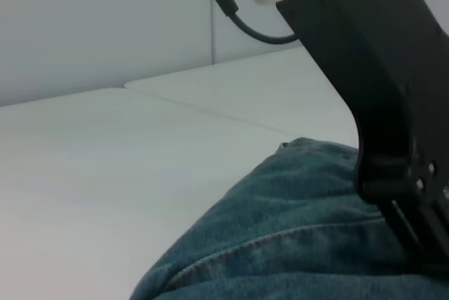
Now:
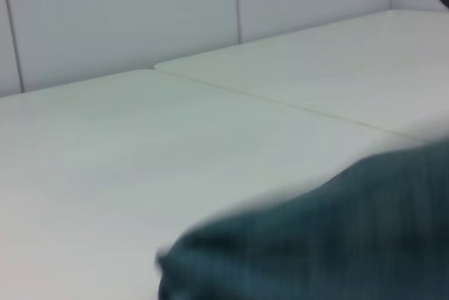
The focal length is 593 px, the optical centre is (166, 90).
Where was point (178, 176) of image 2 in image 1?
[166, 208]
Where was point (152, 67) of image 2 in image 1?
[122, 85]
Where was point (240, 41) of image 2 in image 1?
[213, 62]
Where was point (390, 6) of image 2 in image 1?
hidden
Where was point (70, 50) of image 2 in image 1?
[34, 65]
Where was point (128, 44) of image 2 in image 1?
[97, 61]
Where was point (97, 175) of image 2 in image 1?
[72, 206]
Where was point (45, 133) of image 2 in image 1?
[8, 156]
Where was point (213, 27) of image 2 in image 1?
[186, 46]
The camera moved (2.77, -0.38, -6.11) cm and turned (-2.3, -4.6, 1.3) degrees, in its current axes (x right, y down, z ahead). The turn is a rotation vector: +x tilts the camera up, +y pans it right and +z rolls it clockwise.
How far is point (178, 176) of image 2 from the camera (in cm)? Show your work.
Same point in image 1: (166, 208)
Lens distortion: small
Corrected for the turn = (166, 208) rotated by (2.3, 4.6, -1.3) degrees = (216, 183)
Shift in x = 216 - 178 = 38 px
Pixels from centre = 216 - 166 = 50 px
Depth = (focal length * move right - pixels from centre * move ahead) / shift = (593 * 2.77 - 50 * (-6.11)) / 38 = (1642.61 - (-305.5)) / 38 = 1948.11 / 38 = 51.3 cm
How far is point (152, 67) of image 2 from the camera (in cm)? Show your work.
Same point in image 1: (122, 85)
Lens distortion: small
Corrected for the turn = (122, 85) rotated by (2.3, 4.6, -1.3) degrees = (169, 62)
Shift in x = 169 - 152 = 17 px
Pixels from centre = 169 - 166 = 3 px
Depth = (focal length * move right - pixels from centre * move ahead) / shift = (593 * 2.77 - 3 * (-6.11)) / 17 = (1642.61 - (-18.33)) / 17 = 1660.94 / 17 = 97.7 cm
